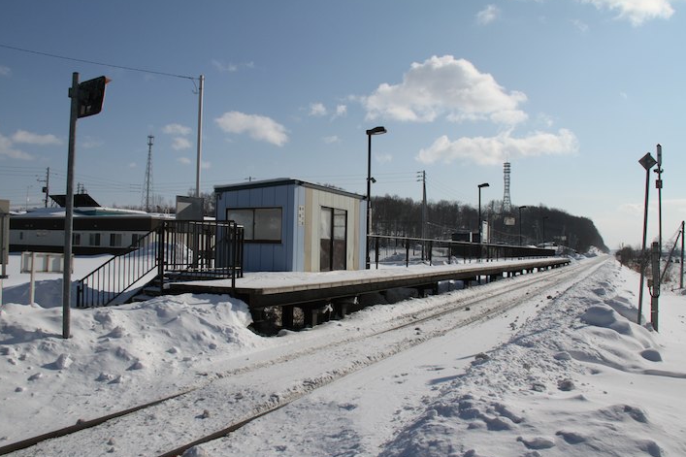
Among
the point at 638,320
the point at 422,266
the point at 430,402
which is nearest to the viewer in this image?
the point at 430,402

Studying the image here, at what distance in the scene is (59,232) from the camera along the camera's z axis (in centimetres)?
4238

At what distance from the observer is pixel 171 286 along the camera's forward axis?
9712 mm

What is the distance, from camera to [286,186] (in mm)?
13473

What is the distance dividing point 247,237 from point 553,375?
10.4 metres

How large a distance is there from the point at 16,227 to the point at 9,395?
48208 mm

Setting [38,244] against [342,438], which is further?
[38,244]

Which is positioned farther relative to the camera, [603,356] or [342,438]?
[603,356]

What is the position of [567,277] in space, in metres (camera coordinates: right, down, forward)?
(14.45, 3.20, 30.44)

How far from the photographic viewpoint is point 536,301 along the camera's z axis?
54.4 feet

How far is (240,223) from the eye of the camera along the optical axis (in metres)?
14.4

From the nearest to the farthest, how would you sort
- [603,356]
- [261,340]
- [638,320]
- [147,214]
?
[603,356], [261,340], [638,320], [147,214]

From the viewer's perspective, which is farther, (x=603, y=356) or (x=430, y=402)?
(x=603, y=356)

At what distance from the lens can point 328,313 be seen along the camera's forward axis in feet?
37.7

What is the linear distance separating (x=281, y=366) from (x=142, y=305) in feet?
10.1

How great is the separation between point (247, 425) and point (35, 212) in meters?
50.4

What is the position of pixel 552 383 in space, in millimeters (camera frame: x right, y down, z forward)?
(2316, 1718, 5212)

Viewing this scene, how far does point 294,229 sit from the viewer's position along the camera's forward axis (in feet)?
44.1

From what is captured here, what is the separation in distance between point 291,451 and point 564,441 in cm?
218

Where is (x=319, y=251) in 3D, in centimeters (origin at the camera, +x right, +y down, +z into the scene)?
(-73, 73, 1460)

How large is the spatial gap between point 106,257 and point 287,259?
72.6ft

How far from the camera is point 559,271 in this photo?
3988 cm

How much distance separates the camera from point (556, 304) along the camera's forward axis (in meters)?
14.3
